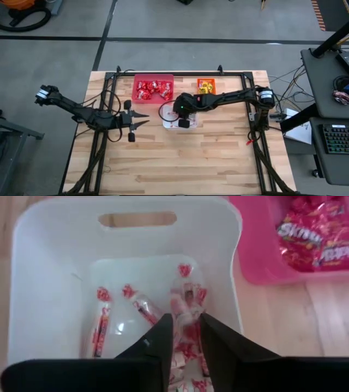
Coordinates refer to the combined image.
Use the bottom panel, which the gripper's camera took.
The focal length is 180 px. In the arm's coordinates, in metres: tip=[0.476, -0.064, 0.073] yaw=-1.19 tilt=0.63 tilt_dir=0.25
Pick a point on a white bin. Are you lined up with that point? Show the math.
White bin: at (49, 261)
Going straight down, the gripper lands at: (179, 328)
Offset right in the image ≈ -0.096 m
Offset up in the image ≈ 0.042 m
Image right, in the arm's axes = (cos(yaw), sin(yaw)) = (cos(-1.19), sin(-1.19)) = (0.372, -0.928)
Image up, in the arm's axes = (-sin(yaw), cos(yaw)) = (0.928, 0.372)
Move = offset right × image right + offset up × image up = -0.096 × (0.372, -0.928) + 0.042 × (0.928, 0.372) = (0.003, 0.105) m
Goal = tip + move = (0.476, -0.064) + (0.003, 0.105) = (0.479, 0.041) m
Length of the move = √(0.003² + 0.105²) = 0.105 m
Lined up (within 0.02 m)? 0.105 ≥ 0.02, so no
